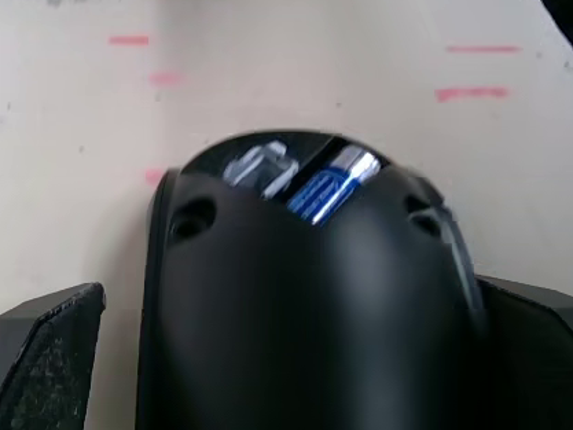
Input: How much distance lies between the slim blue battery at column 333, row 186 and the spot at pixel column 68, row 422, point to point in cm? Tell me briefly.
Output: Best guess: 6.5 centimetres.
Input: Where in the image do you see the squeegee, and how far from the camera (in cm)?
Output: I don't see any squeegee in this image.
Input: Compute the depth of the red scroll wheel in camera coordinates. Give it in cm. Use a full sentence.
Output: I can't find the red scroll wheel in this picture.
